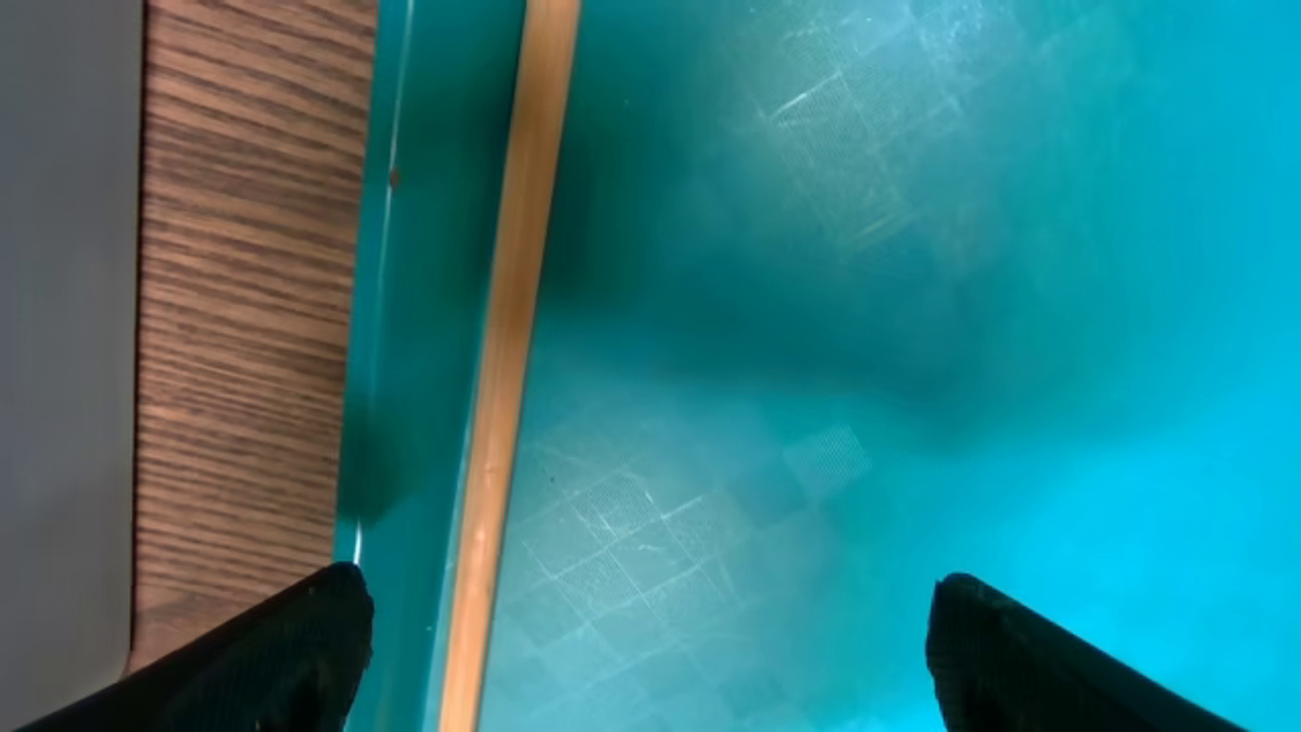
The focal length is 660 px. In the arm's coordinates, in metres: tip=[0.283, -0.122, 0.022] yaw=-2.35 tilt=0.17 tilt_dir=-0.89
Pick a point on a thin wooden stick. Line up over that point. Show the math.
Thin wooden stick: at (499, 367)
Going straight down, the gripper lands at: (644, 500)
Gap right in the image ≈ -0.026 m
Gap up in the image ≈ 0.026 m
Image right, in the arm's axes = (cos(yaw), sin(yaw)) = (cos(-2.35), sin(-2.35)) = (-0.703, -0.711)
Image up, in the arm's axes = (-sin(yaw), cos(yaw)) = (0.711, -0.703)
Move = gap right × image right + gap up × image up = -0.026 × (-0.703, -0.711) + 0.026 × (0.711, -0.703) = (0.037, 0.000) m
New position = tip + move = (0.283, -0.122) + (0.037, 0.000) = (0.320, -0.122) m
Length of the move = √(0.037² + 0.000²) = 0.037 m
Lined up before the move (within 0.02 m)? 0.037 ≥ 0.02, so no
